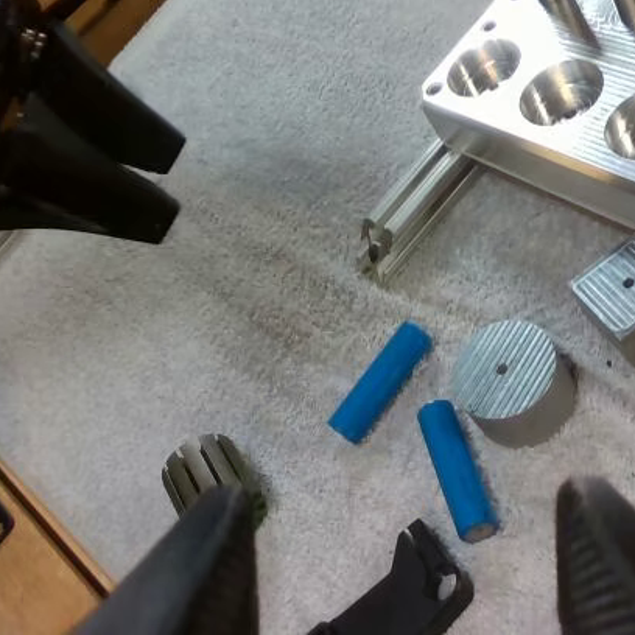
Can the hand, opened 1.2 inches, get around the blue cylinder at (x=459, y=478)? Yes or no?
Yes.
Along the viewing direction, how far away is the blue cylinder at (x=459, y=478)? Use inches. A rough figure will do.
16
